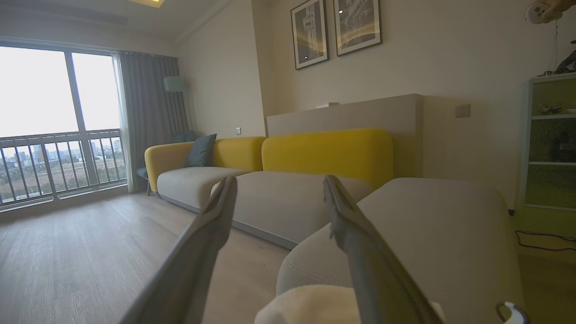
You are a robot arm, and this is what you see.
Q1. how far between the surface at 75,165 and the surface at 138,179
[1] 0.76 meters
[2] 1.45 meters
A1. [1]

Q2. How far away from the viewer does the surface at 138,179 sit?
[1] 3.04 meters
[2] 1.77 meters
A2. [1]

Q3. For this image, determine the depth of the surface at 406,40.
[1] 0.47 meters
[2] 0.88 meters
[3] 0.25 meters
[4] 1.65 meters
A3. [4]

